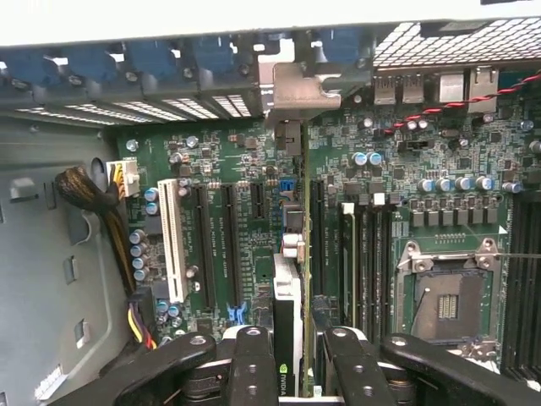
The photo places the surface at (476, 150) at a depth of 22.9 cm.
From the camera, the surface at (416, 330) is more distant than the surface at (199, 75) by 13.0 cm.
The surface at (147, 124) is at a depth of 22.8 cm.
